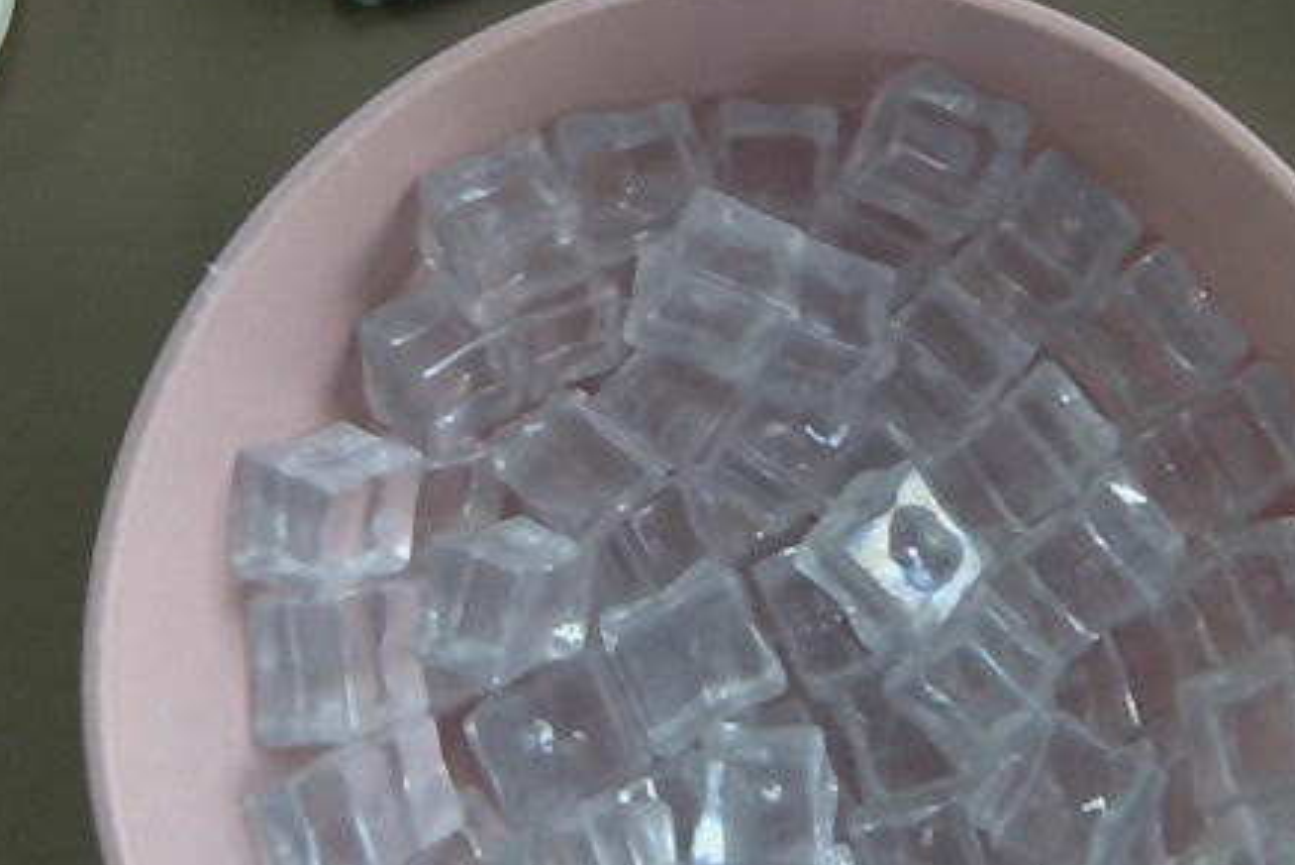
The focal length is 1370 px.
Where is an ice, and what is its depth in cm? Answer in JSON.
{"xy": [325, 500], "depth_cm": 22.3}
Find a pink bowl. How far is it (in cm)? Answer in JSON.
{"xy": [250, 367], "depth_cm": 21.5}
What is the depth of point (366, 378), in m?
0.236
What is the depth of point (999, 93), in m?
0.221
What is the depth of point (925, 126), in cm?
23.0
